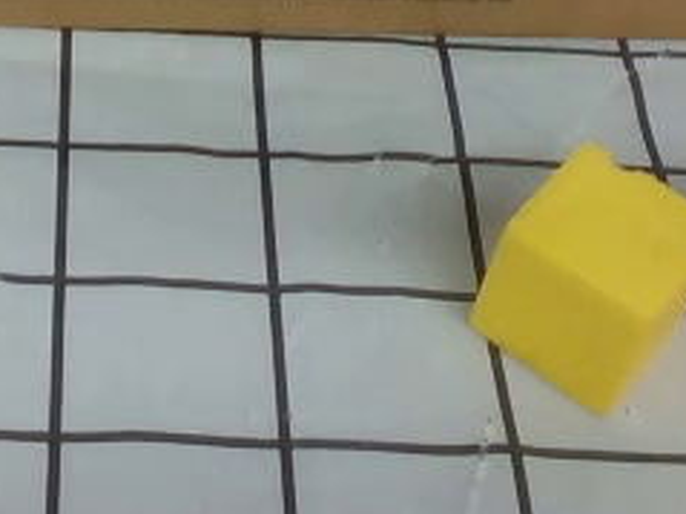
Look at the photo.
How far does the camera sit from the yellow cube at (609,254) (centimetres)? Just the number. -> 36.8
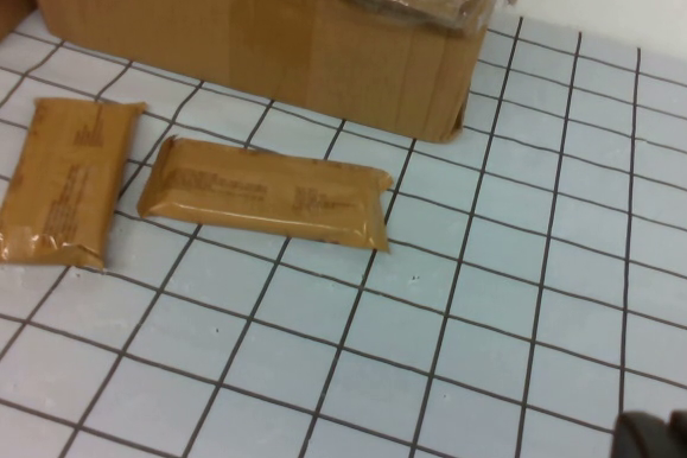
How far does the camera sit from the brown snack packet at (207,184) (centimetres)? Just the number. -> 39.4
